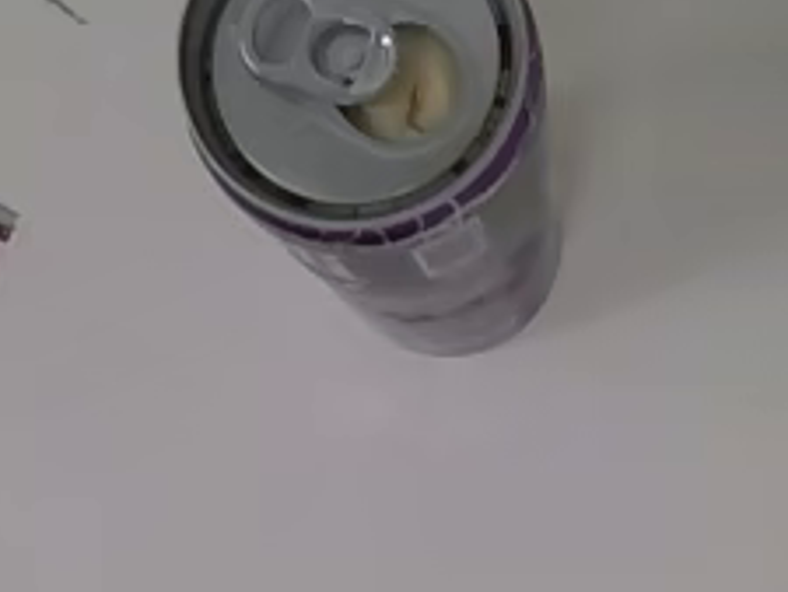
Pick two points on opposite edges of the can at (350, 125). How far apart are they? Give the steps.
Real size ≈ 5.3 cm
Endpoints: (198, 142), (543, 104)
Size in the image = sqrt((543 - 198)^2 + (142 - 104)^2) = 347 px
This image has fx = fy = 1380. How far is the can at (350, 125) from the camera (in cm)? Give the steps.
Depth = focal length * real size / size in the image = 1380 * 5.3 / 347 = 21.1 cm
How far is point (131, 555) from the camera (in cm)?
35.9
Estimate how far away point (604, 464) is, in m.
0.35
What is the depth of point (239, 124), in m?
0.21
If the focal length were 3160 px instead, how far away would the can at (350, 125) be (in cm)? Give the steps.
Depth = focal length * real size / size in the image = 3160 * 5.3 / 347 = 48.3 cm
